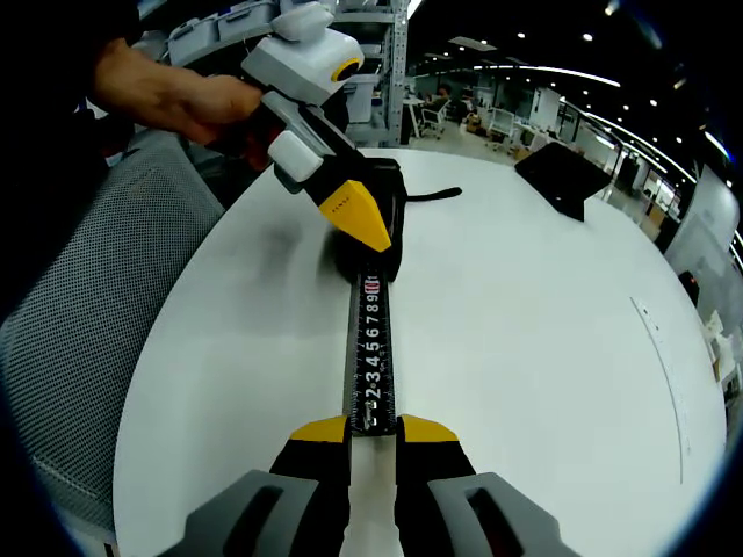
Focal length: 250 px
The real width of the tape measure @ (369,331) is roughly 2.4 centimetres.
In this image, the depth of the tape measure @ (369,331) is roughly 14.5 centimetres.
